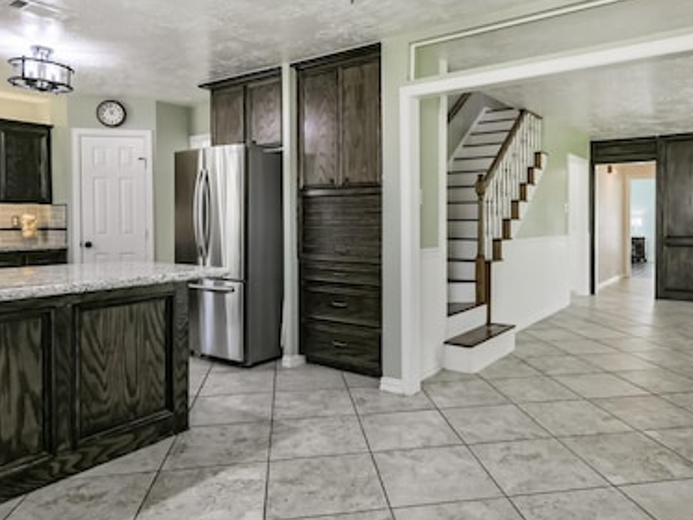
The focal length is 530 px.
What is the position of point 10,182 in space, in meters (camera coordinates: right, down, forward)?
(-3.38, -0.80, 5.51)

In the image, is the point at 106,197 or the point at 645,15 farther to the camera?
the point at 106,197

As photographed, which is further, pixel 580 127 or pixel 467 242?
pixel 580 127

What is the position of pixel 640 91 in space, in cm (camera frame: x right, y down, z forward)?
(294, -168, 499)

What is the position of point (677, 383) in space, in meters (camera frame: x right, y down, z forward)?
(2.42, 0.89, 3.74)

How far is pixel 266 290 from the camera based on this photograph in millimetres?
4433

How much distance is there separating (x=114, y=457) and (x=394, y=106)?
270cm

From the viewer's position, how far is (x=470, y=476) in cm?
249

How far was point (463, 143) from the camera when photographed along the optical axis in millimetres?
6305

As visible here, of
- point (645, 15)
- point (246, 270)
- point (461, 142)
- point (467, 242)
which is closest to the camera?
point (645, 15)

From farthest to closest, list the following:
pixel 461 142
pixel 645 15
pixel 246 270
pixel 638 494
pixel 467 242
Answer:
pixel 461 142
pixel 467 242
pixel 246 270
pixel 645 15
pixel 638 494

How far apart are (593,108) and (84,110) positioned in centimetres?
563

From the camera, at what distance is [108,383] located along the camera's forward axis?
276 cm

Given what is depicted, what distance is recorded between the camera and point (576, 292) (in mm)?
8023

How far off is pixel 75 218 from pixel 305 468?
4.40m

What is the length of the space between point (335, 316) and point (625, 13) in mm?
2864

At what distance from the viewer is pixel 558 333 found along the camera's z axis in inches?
212

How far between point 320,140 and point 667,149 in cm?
579

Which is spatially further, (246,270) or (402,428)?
(246,270)

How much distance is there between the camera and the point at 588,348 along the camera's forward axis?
477 cm

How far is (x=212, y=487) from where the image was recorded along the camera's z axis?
8.14ft

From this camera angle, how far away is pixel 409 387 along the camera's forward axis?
3.67m

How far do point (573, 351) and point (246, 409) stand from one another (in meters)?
2.93
